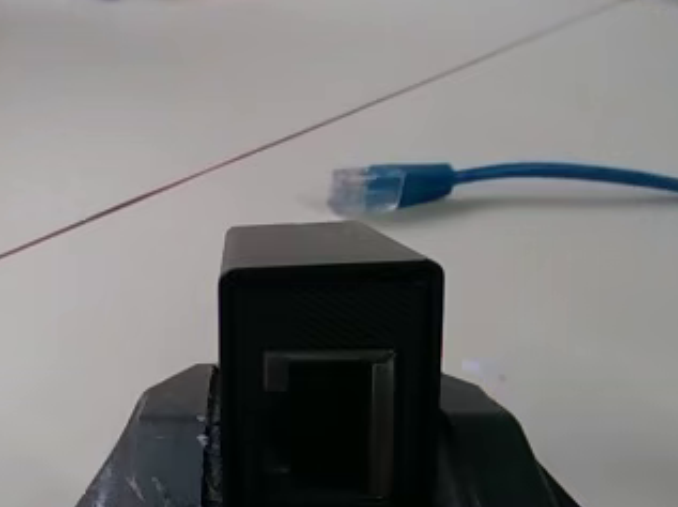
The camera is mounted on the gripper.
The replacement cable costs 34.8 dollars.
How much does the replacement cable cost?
34.8 dollars
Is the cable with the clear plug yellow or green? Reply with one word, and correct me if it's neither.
Blue
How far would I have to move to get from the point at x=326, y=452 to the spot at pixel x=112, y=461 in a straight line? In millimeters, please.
19 millimetres
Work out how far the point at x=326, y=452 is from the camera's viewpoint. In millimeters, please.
74 millimetres
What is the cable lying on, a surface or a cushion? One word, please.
Surface
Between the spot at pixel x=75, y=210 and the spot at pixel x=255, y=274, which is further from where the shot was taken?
the spot at pixel x=75, y=210
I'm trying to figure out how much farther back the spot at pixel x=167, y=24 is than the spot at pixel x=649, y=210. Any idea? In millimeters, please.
119 millimetres
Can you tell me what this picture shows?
A black gripper-like device reaches over a pale surface where a blue cable with a clear plastic plug lies near a thin dark reddish line.
